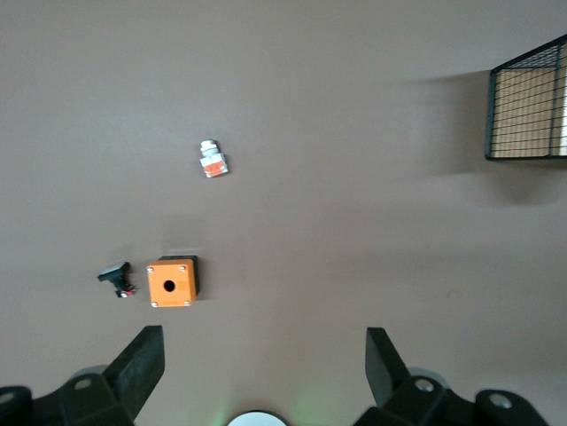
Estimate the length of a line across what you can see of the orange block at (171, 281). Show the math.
Actual size ≈ 8.3 cm
Edge pixels: (149, 283), (197, 279)
Apparent size = √((197 − 149)² + (283 − 279)²) = 48 px
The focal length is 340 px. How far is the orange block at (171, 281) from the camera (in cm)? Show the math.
Distance = focal length × actual size / apparent size = 340 × 8.3 / 48 = 58.8 cm
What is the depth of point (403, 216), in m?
0.641
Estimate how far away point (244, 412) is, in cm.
70.9
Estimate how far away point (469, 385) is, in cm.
69.3
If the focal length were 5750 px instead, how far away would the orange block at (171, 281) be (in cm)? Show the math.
Distance = focal length × actual size / apparent size = 5750 × 8.3 / 48 = 994.3 cm
